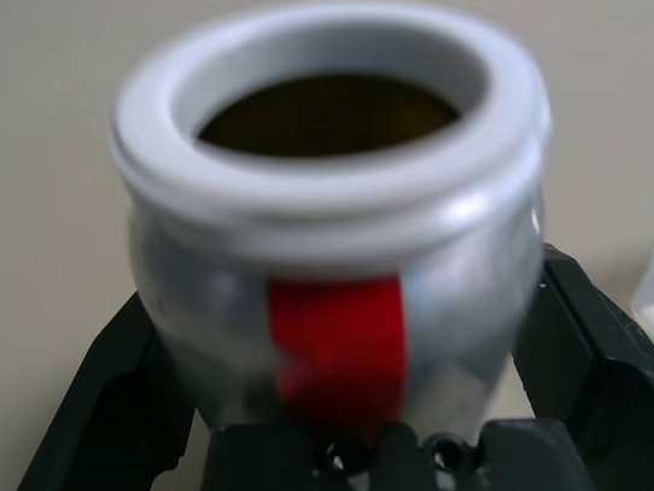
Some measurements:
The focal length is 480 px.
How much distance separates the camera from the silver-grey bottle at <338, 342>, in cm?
6.4 cm

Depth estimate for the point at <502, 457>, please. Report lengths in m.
0.061 m

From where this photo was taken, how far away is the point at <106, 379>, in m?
0.077 m

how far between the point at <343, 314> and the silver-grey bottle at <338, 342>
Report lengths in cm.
0.4 cm

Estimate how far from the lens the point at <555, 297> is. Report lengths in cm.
8.8 cm

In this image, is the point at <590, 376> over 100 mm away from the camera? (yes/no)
no

